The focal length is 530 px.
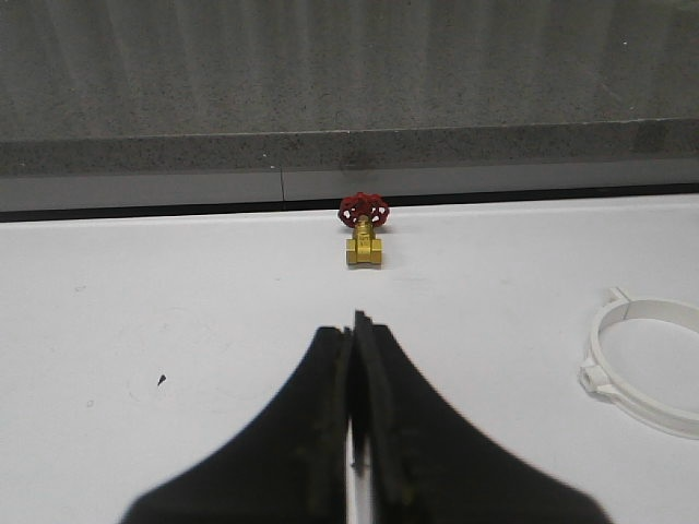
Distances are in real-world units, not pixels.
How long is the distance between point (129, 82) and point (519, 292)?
1.655ft

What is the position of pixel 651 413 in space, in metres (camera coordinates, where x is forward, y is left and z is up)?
(0.370, -0.206, -0.120)

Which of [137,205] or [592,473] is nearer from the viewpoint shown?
[592,473]

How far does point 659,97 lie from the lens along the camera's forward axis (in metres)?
0.571

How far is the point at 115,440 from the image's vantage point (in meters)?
0.376

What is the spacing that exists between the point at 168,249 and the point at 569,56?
52.4 centimetres

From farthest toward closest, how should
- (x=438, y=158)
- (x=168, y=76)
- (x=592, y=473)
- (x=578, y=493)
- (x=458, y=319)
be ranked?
(x=168, y=76)
(x=438, y=158)
(x=458, y=319)
(x=592, y=473)
(x=578, y=493)

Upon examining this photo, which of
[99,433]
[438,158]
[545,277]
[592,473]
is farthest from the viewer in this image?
[438,158]

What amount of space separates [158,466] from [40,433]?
95 millimetres

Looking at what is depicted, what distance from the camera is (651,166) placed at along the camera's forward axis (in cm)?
58.9

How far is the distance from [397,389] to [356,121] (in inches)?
19.16

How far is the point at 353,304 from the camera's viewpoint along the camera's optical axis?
1.576ft

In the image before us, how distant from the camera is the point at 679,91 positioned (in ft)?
1.912

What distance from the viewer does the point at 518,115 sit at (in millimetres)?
550

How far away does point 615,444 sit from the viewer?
14.30 inches

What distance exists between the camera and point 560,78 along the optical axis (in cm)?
63.2

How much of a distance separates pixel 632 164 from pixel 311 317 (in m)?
0.391

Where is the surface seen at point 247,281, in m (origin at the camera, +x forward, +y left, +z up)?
(0.510, 0.098, -0.041)

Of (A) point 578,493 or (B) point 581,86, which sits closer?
(A) point 578,493

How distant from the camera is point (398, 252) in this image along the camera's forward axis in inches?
21.12

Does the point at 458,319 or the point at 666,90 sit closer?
the point at 458,319

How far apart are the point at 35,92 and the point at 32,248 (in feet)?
0.671

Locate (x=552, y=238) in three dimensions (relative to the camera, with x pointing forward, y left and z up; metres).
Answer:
(0.545, -0.205, -0.001)
